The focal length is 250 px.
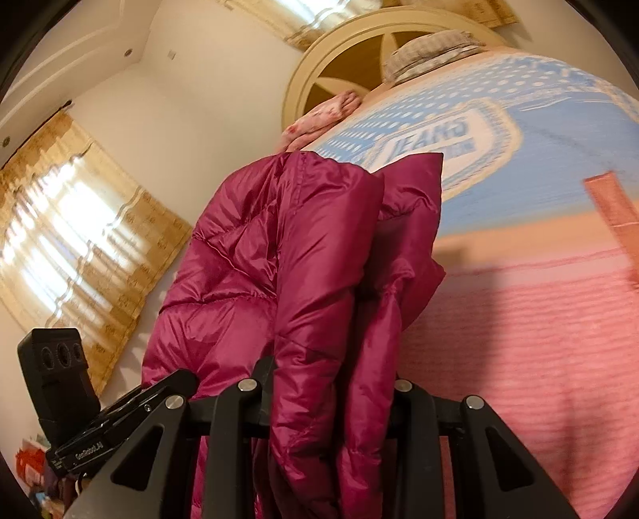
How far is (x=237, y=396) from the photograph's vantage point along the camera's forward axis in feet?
0.228

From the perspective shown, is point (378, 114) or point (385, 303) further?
point (378, 114)

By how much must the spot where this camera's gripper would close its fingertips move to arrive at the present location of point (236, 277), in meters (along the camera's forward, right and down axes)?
(0.017, -0.054, -0.035)

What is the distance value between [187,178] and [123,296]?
1.104 m

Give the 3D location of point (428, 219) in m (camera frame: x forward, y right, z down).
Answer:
(0.093, 0.044, -0.023)

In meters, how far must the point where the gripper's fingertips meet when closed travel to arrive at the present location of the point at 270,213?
0.080

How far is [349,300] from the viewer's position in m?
0.075

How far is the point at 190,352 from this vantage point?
136 millimetres

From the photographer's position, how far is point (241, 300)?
13.6 cm

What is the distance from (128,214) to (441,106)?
1.926 meters

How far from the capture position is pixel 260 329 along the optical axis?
0.121 m

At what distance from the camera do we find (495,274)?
157mm

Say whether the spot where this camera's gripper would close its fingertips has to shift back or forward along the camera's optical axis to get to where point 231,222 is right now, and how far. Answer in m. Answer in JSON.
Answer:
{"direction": "forward", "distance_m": 0.034}

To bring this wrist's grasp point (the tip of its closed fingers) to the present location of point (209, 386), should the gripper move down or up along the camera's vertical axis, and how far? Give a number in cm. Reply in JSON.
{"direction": "down", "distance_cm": 2.7}

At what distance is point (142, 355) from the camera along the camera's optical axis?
134.8 cm

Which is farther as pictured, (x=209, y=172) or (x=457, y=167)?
(x=209, y=172)

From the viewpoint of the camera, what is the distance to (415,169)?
4.24 inches

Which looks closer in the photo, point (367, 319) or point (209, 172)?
point (367, 319)

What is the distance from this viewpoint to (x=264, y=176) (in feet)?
0.496

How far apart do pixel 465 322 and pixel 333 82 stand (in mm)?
1754

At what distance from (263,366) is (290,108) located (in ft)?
6.494

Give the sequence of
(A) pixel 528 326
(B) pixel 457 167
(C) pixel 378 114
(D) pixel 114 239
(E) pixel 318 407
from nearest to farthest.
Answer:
(E) pixel 318 407
(A) pixel 528 326
(B) pixel 457 167
(C) pixel 378 114
(D) pixel 114 239

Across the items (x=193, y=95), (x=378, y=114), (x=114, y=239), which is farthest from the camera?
(x=193, y=95)

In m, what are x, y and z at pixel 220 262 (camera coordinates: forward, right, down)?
(0.161, -0.070, -0.009)

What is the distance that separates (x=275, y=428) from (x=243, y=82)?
88.96 inches

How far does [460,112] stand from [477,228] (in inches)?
13.27

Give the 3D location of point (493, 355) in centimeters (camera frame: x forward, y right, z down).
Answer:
(12.6, 11.1, 5.2)
